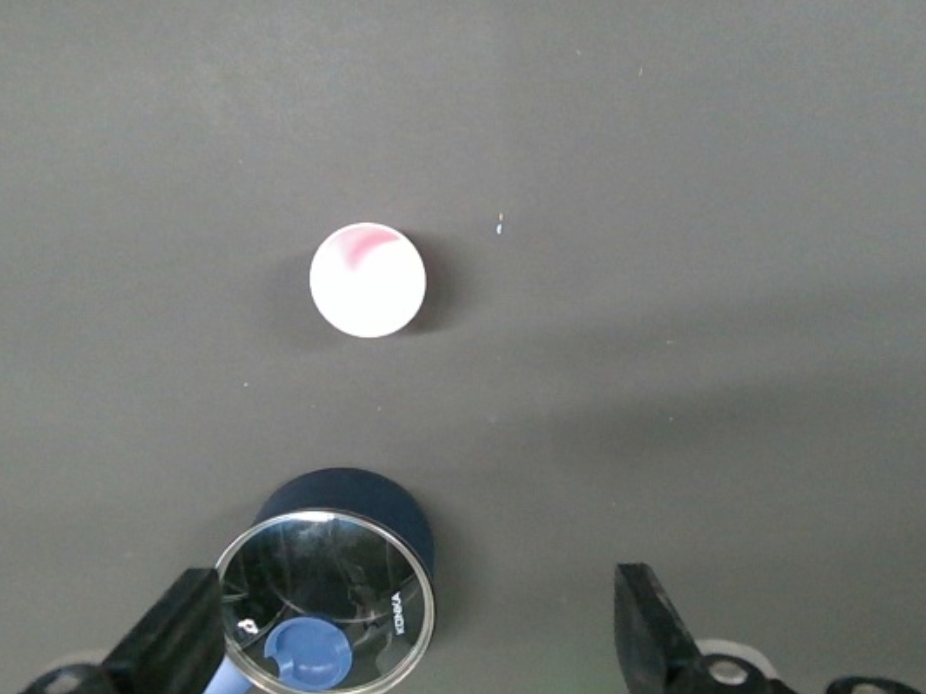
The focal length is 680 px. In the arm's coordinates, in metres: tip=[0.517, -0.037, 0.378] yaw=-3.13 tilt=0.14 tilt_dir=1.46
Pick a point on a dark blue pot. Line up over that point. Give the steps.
Dark blue pot: at (340, 583)
Going straight down, the gripper lands at: (458, 322)
Error right in the image ≈ -0.089 m
Error up in the image ≈ -0.177 m
Image right, in the arm's axes = (cos(yaw), sin(yaw)) = (cos(-3.13), sin(-3.13)) = (-1.000, -0.012)
Image up, in the arm's axes = (-sin(yaw), cos(yaw)) = (0.012, -1.000)
Move = error right × image right + error up × image up = -0.089 × (-1.000, -0.012) + (-0.177) × (0.012, -1.000) = (0.087, 0.178) m
New position = tip + move = (0.517, -0.037) + (0.087, 0.178) = (0.604, 0.141) m
Length of the move = √(0.087² + 0.178²) = 0.198 m
Lined up already (within 0.02 m)? 0.198 ≥ 0.02, so no
